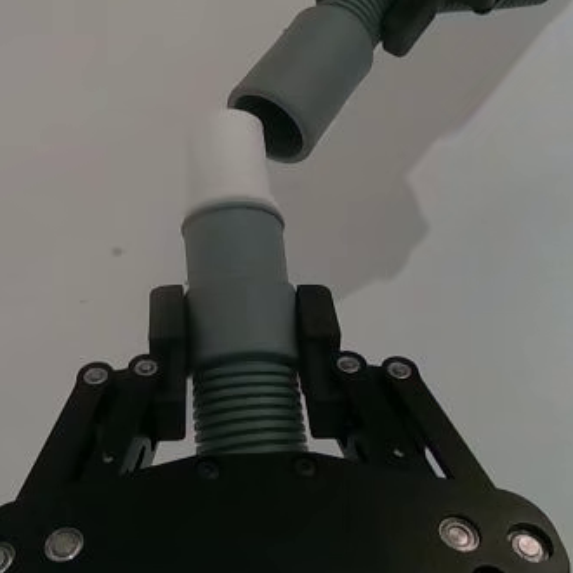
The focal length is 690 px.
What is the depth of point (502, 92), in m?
0.332
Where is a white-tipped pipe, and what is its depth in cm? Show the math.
Pixel: (228, 172)
Edges: (187, 162), (264, 159)
Size in pixels = sqrt((264 - 187)^2 + (162 - 159)^2) = 77 px
Real size: about 1.9 cm
Distance = focal length * real size / size in pixels = 690 * 1.9 / 77 = 17.0 cm
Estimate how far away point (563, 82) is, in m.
0.328
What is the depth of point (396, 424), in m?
0.127
